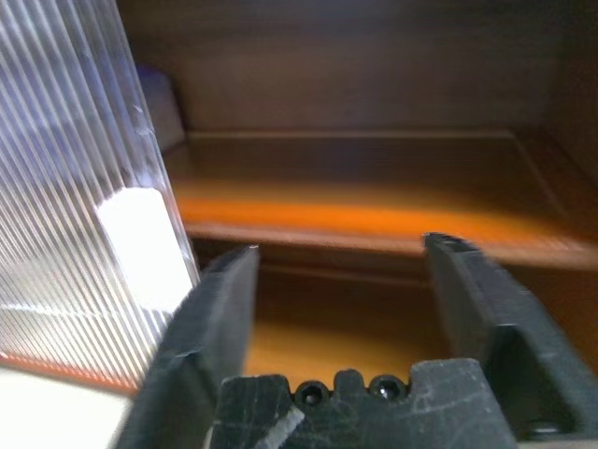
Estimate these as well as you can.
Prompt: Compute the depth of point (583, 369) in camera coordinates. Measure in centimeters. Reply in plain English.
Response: Roughly 6.3 centimeters.

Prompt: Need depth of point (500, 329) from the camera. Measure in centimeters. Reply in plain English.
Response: Around 7.1 centimeters.

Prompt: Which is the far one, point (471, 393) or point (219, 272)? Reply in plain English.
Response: Point (219, 272) lies farther out.

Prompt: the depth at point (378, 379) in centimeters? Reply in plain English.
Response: Estimated at 6.6 centimeters.

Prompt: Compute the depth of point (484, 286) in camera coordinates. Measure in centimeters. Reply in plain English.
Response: About 8.0 centimeters from the camera.

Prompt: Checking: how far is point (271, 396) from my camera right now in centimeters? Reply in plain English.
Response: Point (271, 396) sits about 6.4 centimeters away.

